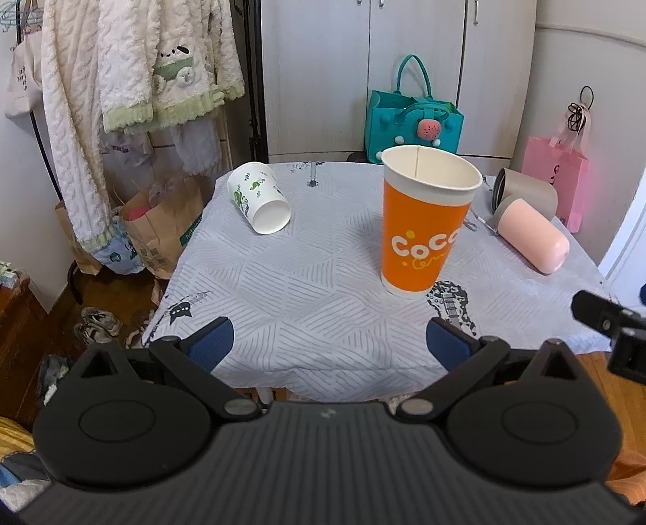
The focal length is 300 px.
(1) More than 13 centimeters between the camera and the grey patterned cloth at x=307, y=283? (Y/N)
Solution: Y
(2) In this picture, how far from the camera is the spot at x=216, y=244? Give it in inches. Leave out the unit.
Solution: 14.1
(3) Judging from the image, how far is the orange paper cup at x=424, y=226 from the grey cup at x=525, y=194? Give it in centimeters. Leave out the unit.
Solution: 27.2
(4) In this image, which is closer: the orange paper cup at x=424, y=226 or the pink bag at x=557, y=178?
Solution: orange paper cup
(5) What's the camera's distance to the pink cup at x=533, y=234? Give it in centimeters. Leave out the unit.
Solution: 32.8
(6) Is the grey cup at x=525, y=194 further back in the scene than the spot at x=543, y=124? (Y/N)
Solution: N
